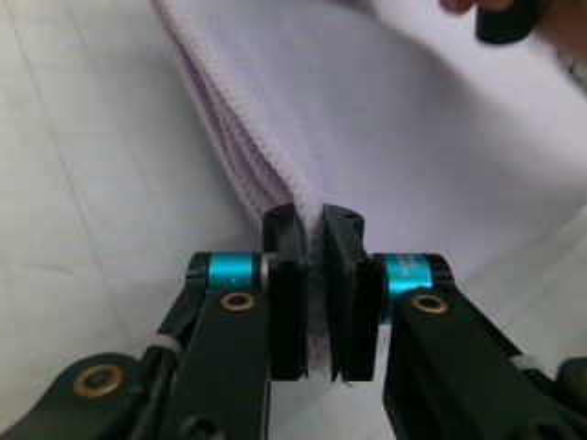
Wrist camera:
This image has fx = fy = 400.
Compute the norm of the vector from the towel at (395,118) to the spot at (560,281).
114 millimeters

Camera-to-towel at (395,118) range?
206 millimeters

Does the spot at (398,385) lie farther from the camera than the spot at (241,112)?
no

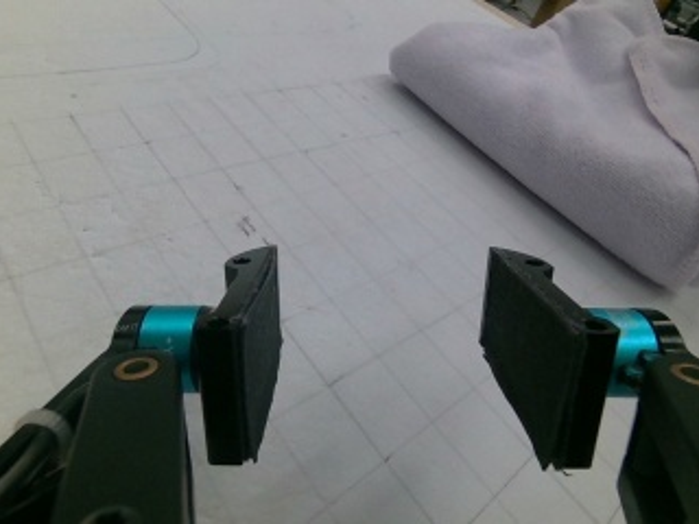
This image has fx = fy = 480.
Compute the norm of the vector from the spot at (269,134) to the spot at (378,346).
112 millimeters

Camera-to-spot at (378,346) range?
149 millimeters

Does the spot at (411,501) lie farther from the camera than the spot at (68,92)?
no

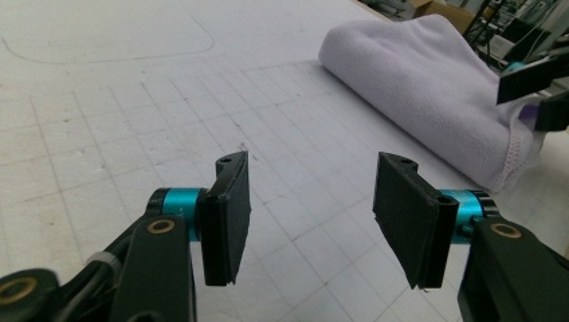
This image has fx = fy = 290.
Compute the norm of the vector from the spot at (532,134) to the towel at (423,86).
79 millimeters

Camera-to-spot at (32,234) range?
113 millimeters

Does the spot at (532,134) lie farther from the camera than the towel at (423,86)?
no

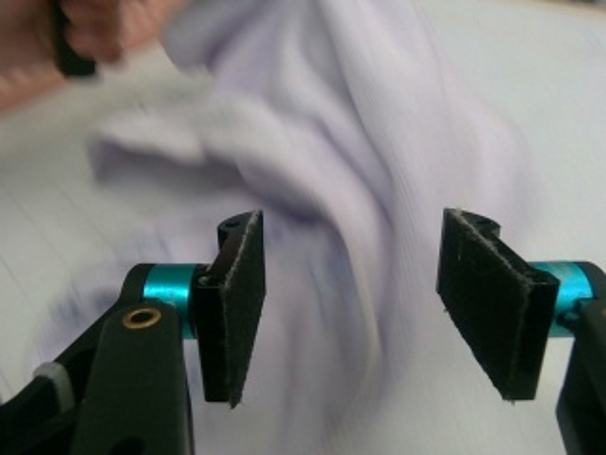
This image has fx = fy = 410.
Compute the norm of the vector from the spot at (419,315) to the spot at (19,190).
260 millimeters

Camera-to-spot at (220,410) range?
164 millimeters

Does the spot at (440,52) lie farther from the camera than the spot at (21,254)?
yes

